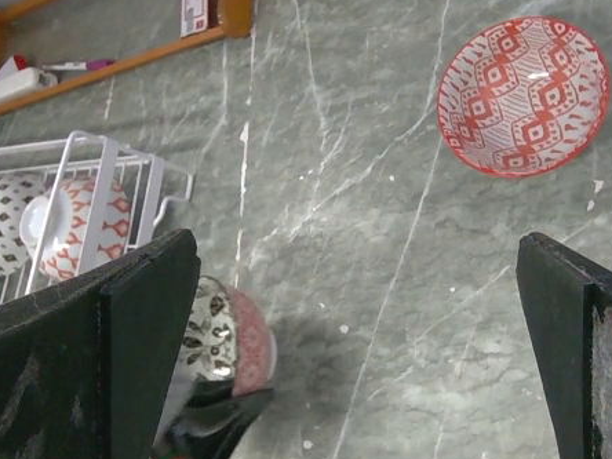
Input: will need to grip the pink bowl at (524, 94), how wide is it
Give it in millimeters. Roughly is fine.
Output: ~119mm
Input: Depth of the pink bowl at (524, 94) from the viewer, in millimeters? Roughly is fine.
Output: ~421mm
